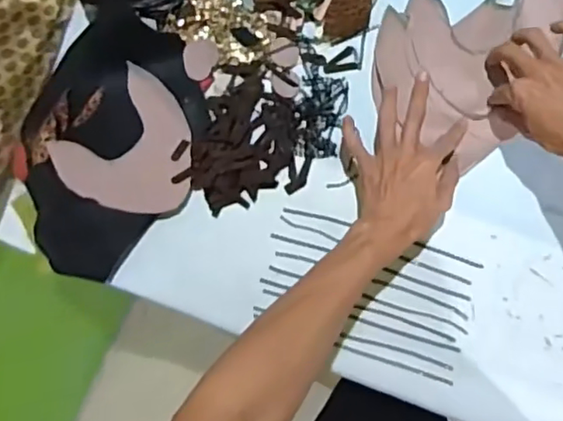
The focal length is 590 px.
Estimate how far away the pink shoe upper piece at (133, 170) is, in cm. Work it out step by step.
Edges: (68, 189), (168, 90)
Real span ≈ 16.7 cm
Span in the image = √((168 - 68)² + (189 - 90)²) = 141 px
Depth = focal length · real span / span in the image = 590 · 16.7 / 141 = 69.9 cm
